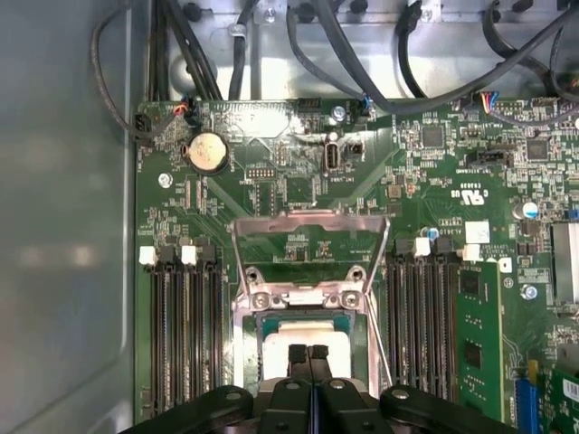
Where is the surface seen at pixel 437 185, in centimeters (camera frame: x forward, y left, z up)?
(19.5, -8.2, 1.9)

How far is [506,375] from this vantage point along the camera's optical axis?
7.46 inches

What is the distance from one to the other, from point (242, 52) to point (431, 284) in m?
0.170

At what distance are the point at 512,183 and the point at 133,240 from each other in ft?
0.682

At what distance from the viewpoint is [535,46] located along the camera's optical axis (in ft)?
0.591

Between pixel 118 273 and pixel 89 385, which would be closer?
pixel 89 385

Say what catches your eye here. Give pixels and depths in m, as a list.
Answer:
- cpu cover (310,220): 0.191 m
- case wall (63,226): 0.134 m

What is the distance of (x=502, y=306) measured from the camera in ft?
0.627

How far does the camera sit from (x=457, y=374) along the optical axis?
18.2 cm

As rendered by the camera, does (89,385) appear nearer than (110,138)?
Yes

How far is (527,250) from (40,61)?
9.28 inches

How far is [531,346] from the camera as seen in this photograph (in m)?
0.190

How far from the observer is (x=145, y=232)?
19.1 centimetres

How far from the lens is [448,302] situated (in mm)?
186

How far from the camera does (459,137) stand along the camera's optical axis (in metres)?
0.197

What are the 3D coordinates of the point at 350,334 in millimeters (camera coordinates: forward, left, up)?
(186, -33, -59)

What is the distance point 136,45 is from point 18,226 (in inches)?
5.19

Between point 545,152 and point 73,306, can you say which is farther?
point 545,152
